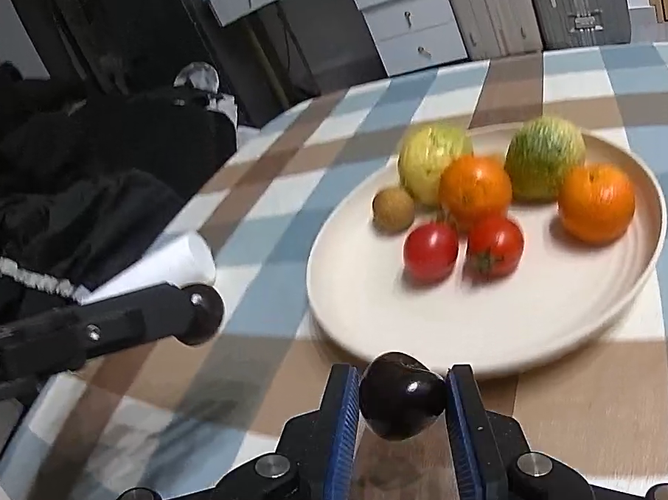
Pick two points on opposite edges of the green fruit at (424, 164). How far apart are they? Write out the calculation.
Physical size ~ 4.8 cm
Edges: (407, 190), (449, 127)
Size in the image = sqrt((449 - 407)**2 + (190 - 127)**2) = 76 px
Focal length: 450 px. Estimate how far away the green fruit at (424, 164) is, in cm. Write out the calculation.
Distance = focal length * physical size / size in the image = 450 * 4.8 / 76 = 28.4 cm
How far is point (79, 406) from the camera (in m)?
0.282
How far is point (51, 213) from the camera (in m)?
0.551
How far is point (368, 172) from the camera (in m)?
0.374
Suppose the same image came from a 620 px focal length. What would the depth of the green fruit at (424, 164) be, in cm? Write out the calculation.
Distance = focal length * physical size / size in the image = 620 * 4.8 / 76 = 39.2 cm
